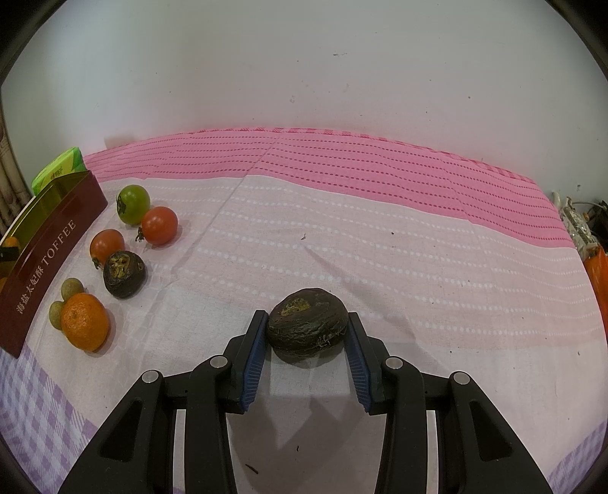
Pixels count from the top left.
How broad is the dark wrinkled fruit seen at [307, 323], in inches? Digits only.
1.6
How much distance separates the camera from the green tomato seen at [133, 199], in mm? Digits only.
164
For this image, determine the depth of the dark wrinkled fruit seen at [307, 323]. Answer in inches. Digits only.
3.9
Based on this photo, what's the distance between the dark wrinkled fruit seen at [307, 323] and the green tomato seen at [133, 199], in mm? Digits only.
186
